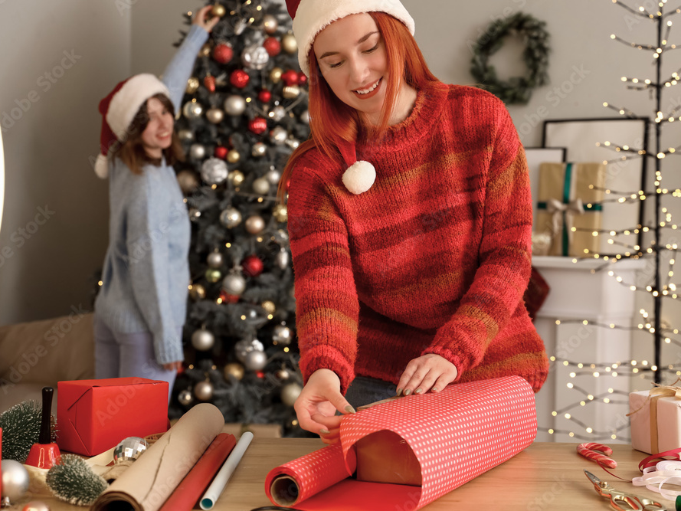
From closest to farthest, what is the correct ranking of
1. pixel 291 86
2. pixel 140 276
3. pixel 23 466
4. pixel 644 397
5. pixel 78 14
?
pixel 23 466 < pixel 644 397 < pixel 140 276 < pixel 291 86 < pixel 78 14

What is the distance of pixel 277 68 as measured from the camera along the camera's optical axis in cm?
287

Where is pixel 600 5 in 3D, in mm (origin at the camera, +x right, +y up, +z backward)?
(1354, 1298, -3206)

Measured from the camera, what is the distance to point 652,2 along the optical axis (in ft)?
10.2

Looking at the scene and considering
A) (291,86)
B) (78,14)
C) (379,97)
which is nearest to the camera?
(379,97)

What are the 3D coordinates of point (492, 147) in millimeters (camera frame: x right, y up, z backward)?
(260, 184, -1051)

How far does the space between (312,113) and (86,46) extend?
9.99 ft

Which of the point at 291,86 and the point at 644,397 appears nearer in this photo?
the point at 644,397

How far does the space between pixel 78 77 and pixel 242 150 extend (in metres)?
1.35

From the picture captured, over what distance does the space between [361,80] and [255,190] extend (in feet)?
6.28

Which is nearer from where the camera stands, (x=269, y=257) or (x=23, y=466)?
(x=23, y=466)

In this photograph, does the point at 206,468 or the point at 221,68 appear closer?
the point at 206,468

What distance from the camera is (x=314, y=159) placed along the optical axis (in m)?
1.11

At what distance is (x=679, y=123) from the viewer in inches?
120

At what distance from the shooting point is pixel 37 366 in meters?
2.76

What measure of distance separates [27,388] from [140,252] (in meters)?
0.88

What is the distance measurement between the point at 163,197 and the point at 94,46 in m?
1.76

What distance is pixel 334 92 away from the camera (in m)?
1.08

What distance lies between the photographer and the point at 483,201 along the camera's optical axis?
105cm

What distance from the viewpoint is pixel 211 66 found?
9.59 feet

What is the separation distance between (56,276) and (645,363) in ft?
10.5

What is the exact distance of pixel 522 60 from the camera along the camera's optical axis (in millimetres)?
3377

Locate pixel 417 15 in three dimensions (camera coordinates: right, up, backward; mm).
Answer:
(443, 1387, -3559)
